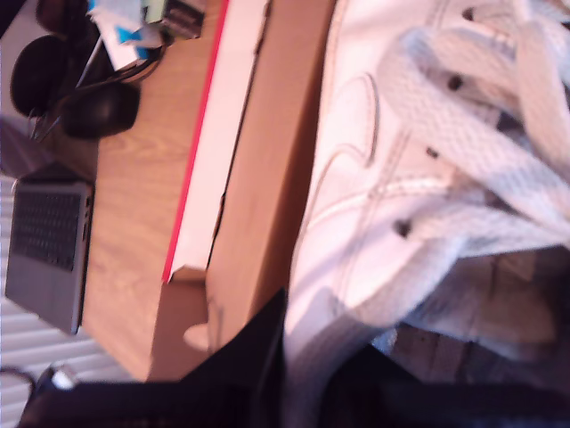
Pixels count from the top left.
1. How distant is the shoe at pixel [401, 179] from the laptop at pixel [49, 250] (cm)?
76.7
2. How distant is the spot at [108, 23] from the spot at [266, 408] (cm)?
53.9
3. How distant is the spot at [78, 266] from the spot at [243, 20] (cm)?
44.9
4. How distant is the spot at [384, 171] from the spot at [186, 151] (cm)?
42.6
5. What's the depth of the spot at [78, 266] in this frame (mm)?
621
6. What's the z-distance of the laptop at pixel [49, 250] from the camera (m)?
0.704
